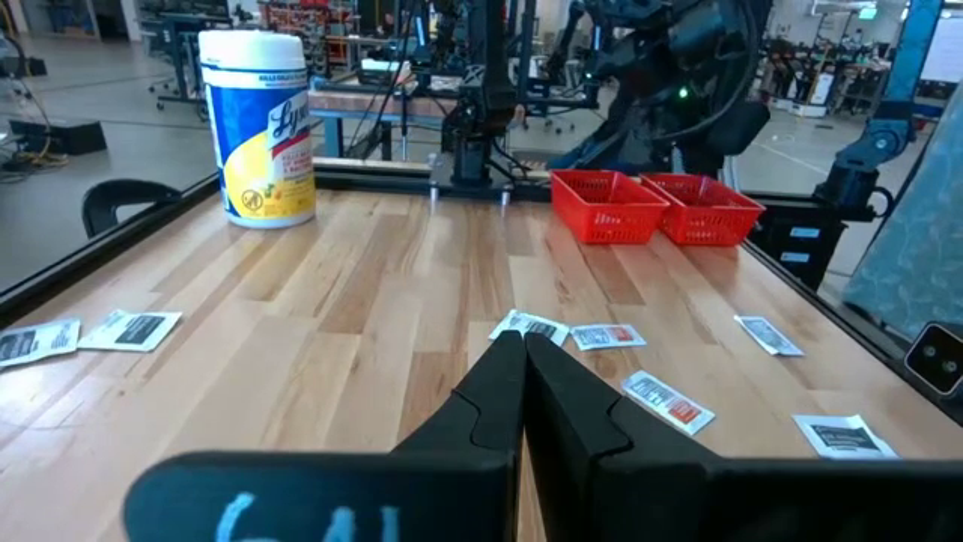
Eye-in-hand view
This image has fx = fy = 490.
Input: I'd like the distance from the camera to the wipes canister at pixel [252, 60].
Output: roughly 50.1 cm
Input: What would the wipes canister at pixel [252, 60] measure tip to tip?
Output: roughly 20.9 cm
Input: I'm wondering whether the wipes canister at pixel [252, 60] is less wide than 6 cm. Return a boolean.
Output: false
